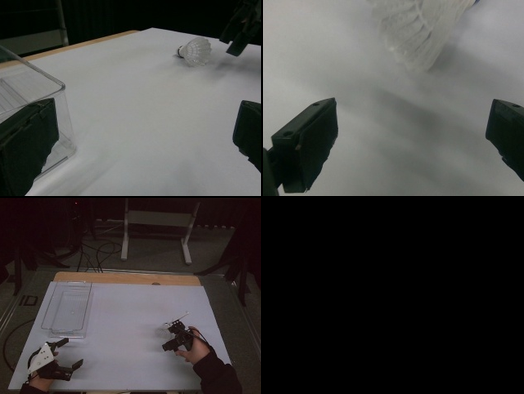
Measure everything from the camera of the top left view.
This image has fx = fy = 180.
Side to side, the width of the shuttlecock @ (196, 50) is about 0.061 m.
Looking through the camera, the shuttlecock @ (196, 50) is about 0.395 m away.
